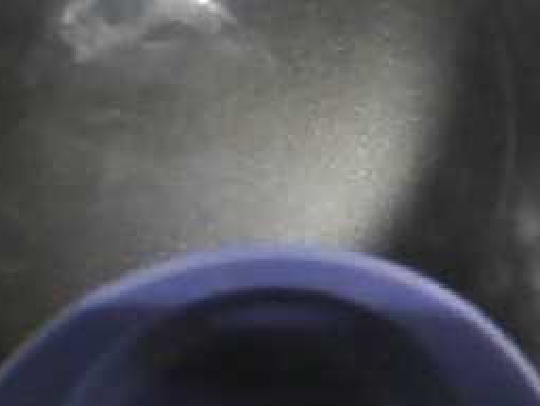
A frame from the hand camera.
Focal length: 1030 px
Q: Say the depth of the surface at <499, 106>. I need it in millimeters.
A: 222mm
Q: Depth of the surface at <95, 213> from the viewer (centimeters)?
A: 21.7cm
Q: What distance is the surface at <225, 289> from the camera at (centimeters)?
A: 8.9cm
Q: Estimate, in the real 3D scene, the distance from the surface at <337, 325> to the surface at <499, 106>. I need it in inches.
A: 5.4in
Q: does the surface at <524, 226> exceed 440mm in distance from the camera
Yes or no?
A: no
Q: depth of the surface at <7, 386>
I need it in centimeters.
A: 9.0cm
